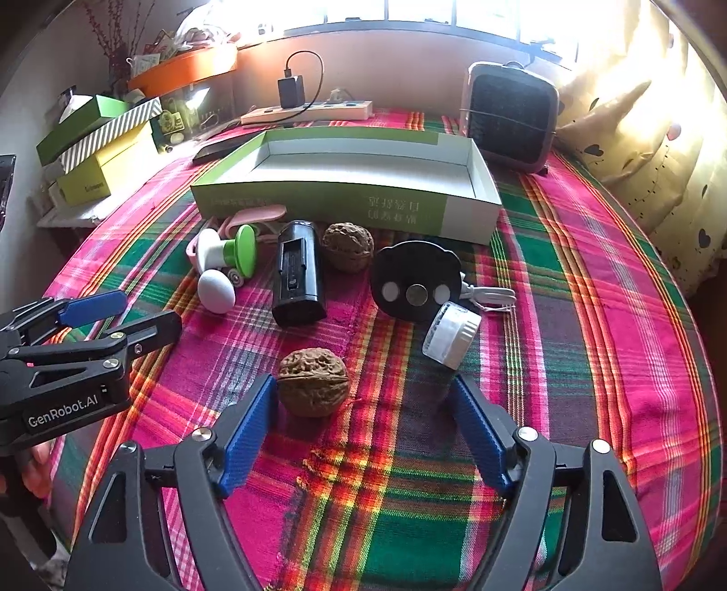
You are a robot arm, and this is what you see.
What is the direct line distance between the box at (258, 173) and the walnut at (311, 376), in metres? 0.251 metres
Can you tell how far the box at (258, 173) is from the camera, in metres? 0.264 metres
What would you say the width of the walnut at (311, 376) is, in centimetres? 2.8 centimetres
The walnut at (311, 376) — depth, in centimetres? 10.3 centimetres
